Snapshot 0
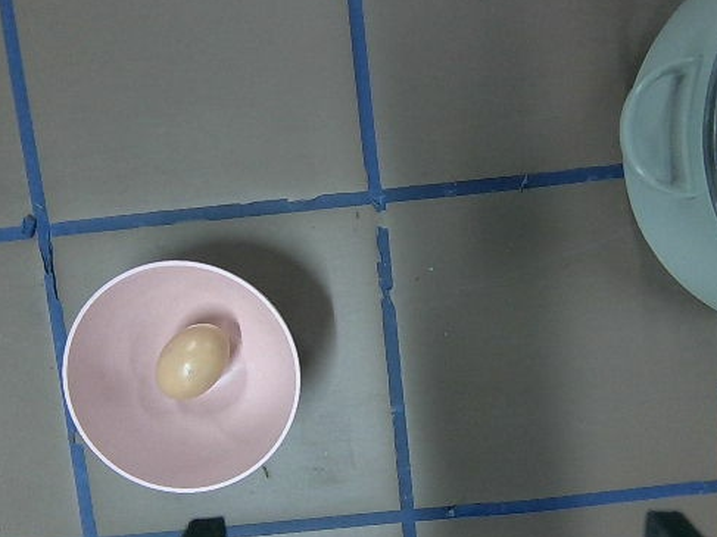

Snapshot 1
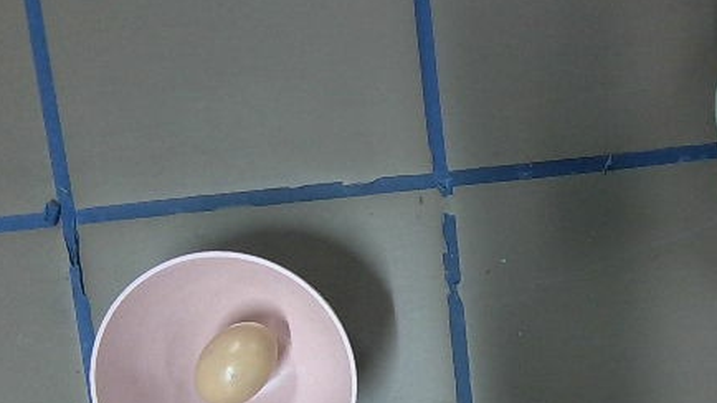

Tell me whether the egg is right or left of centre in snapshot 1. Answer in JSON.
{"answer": "left"}
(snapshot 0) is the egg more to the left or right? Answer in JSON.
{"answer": "left"}
